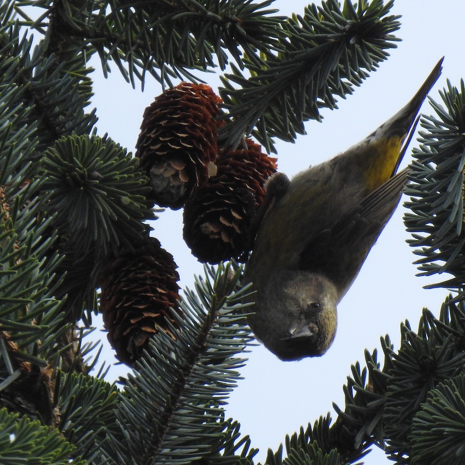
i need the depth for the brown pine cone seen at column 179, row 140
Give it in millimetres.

approximately 406 mm

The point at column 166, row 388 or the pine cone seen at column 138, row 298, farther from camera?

the pine cone seen at column 138, row 298

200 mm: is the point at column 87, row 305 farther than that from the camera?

yes

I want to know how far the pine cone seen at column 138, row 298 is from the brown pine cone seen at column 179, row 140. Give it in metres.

approximately 0.068 m

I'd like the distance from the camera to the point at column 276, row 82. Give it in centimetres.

approximately 41.6 cm

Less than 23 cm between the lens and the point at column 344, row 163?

no

